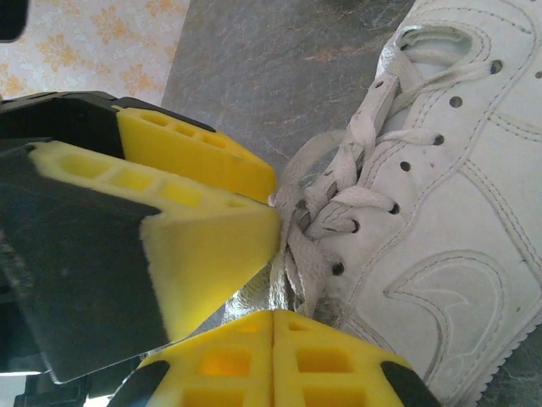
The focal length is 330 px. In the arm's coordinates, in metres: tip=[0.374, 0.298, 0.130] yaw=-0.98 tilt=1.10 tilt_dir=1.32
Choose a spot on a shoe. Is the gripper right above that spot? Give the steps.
Shoe: pixel (411, 249)
Spot straight below the gripper: (275, 325)
Error right in the picture ≈ 0.024 m
Error up in the picture ≈ 0.022 m
Picture right, in the arm's axes = (cos(yaw), sin(yaw)) = (cos(-0.98), sin(-0.98)) = (0.557, -0.830)
Picture up, in the arm's axes = (-sin(yaw), cos(yaw)) = (0.830, 0.557)
Move = error right · picture right + error up · picture up = 0.024 · (0.557, -0.830) + 0.022 · (0.830, 0.557) = (0.032, -0.008) m
New position = tip + move = (0.374, 0.298) + (0.032, -0.008) = (0.406, 0.290) m
Length of the move = √(0.032² + (-0.008)²) = 0.033 m
Lined up (within 0.02 m)? 0.033 ≥ 0.02, so no
